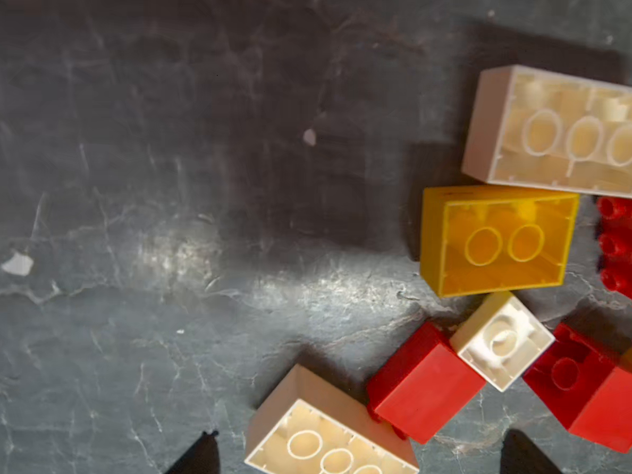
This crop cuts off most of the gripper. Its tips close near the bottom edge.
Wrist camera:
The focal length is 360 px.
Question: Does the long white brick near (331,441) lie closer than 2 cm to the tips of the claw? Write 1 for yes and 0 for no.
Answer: 0

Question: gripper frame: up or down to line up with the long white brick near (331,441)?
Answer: down

